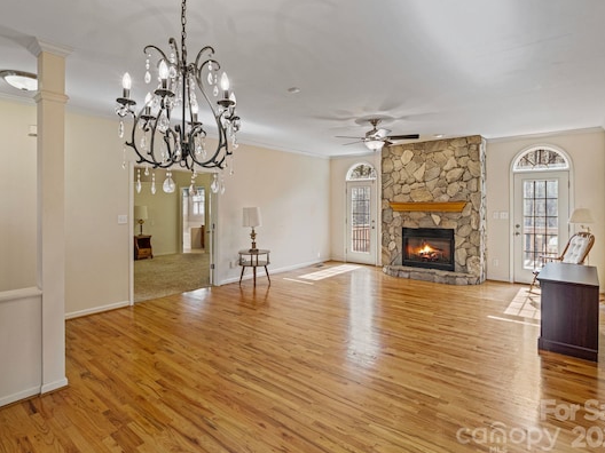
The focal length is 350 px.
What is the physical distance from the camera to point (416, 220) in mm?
7153

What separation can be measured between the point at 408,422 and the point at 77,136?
15.6ft

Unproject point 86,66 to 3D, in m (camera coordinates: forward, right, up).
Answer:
(3.10, -1.95, 1.44)

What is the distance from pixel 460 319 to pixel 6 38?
528cm

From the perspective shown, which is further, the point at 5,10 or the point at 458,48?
the point at 458,48

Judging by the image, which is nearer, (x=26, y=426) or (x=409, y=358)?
(x=26, y=426)

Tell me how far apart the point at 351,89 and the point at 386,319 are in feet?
9.09

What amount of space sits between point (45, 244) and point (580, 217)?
6.53 metres

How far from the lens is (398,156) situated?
730 cm

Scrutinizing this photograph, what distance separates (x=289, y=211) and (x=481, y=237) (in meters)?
3.77

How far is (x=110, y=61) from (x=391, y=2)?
2.37 m

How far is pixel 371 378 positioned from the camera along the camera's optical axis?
9.67 ft

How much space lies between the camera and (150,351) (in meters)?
3.42

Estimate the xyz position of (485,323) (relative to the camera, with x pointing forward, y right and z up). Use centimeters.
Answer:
(433, 221, -117)

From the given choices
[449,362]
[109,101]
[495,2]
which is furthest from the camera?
[109,101]

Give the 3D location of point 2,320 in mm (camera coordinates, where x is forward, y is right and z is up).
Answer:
(2535, -2213, -697)

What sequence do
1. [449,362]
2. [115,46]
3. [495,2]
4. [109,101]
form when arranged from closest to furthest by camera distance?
[495,2], [115,46], [449,362], [109,101]

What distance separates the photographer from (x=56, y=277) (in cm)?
275

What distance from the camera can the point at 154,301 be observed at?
5226 mm

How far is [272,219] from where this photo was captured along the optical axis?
7.22 meters

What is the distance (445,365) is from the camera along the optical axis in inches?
125

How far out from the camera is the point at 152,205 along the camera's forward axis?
32.3 ft

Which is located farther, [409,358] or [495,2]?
[409,358]
